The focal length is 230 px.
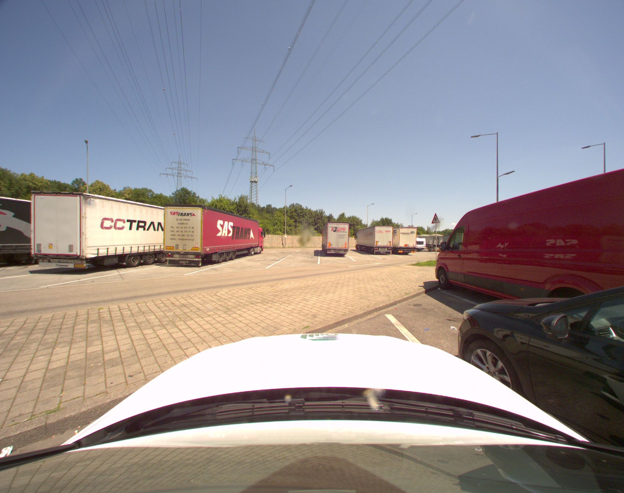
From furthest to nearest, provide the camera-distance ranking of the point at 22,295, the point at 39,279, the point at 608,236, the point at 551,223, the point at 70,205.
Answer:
the point at 70,205 → the point at 39,279 → the point at 22,295 → the point at 551,223 → the point at 608,236

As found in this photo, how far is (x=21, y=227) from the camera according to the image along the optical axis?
14.1 metres

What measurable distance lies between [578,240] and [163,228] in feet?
58.2

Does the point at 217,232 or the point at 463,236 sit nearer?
the point at 463,236

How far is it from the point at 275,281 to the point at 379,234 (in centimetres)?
2480

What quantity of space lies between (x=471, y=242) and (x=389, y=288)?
2.69m

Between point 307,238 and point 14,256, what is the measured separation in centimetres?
4264

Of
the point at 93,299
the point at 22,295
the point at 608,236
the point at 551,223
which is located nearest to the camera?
the point at 608,236

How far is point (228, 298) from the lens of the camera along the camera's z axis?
609cm

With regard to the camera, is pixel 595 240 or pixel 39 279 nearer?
pixel 595 240

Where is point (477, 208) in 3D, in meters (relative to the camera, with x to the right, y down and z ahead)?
(4.30, -0.95, 6.21)

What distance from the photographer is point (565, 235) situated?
3.77 m

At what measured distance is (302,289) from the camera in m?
7.26

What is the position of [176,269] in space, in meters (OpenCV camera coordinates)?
(-8.62, 1.48, 14.42)

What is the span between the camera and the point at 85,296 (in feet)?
23.2

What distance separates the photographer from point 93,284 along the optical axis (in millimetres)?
9517

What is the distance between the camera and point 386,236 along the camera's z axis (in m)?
31.9

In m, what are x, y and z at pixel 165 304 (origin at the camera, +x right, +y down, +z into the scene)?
(-3.54, 1.38, 5.48)

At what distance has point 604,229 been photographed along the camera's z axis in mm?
3229

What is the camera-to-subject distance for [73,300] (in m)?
6.52

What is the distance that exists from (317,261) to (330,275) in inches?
459

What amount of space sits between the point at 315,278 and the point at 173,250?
1087 centimetres

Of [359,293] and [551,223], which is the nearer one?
[551,223]
